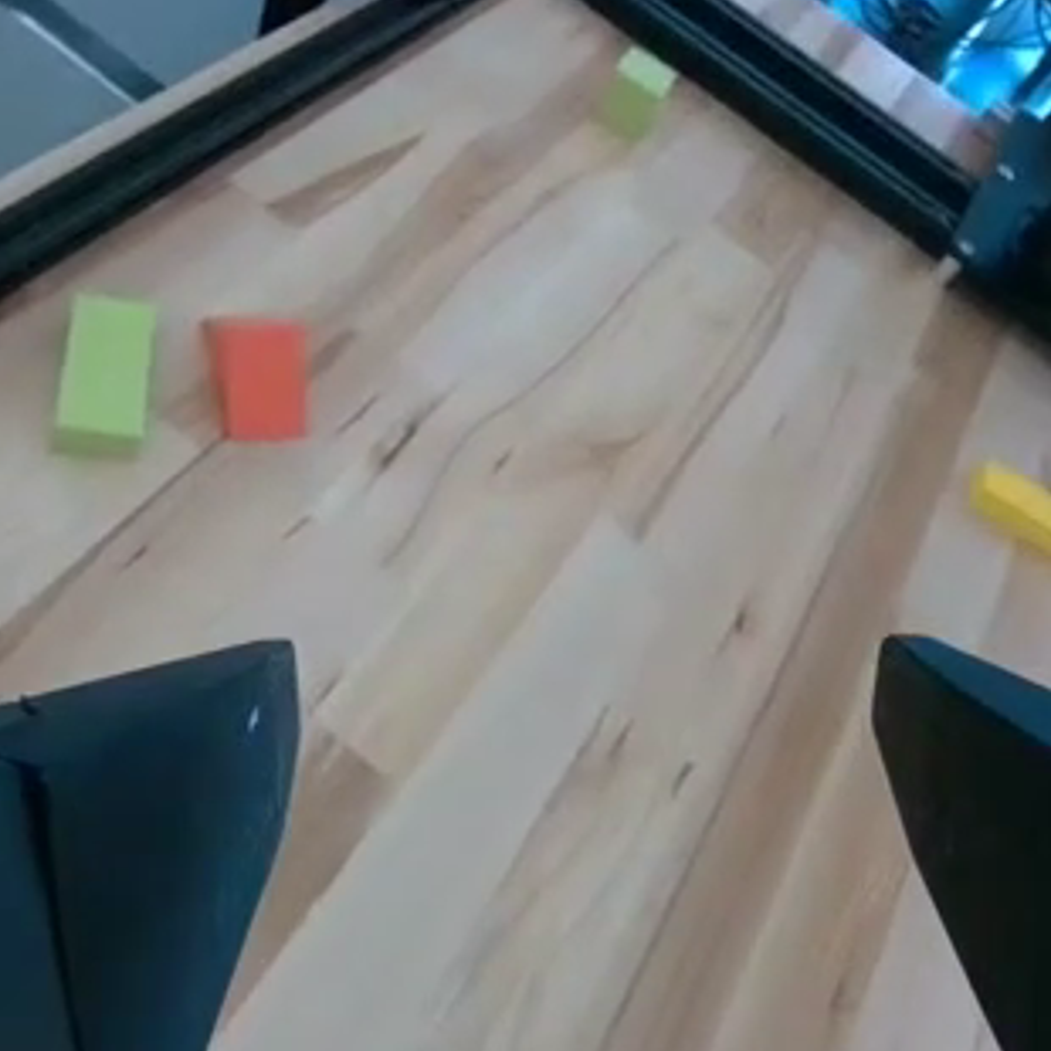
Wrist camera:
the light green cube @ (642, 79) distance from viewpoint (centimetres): 59.2
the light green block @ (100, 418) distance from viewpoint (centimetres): 38.1
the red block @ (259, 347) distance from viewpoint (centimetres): 42.2
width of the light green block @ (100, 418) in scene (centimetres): 2.9
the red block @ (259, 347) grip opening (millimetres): 33
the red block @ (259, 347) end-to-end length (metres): 0.047
